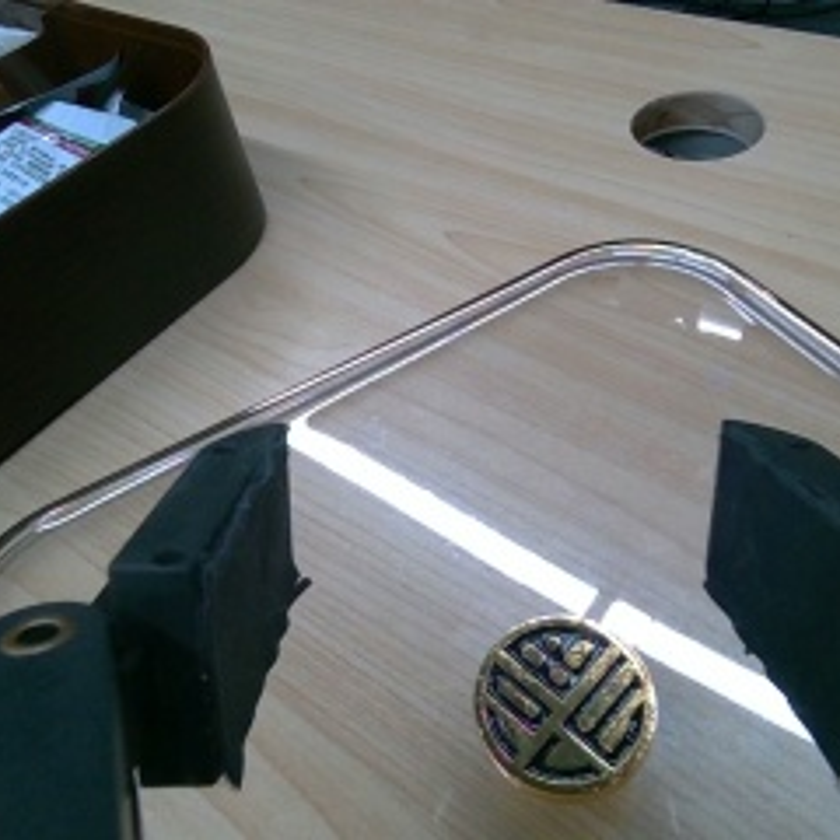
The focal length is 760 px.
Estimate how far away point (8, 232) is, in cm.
20.4
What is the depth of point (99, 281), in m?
0.23
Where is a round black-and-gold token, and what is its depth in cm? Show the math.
Position in the image: (565, 694)
Edges: (477, 705), (656, 705)
Span in the image = 656 − 477 = 179 px
True span ≈ 3.2 cm
Depth = focal length × true span / span in the image = 760 × 3.2 / 179 = 13.6 cm
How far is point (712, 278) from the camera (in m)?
0.24
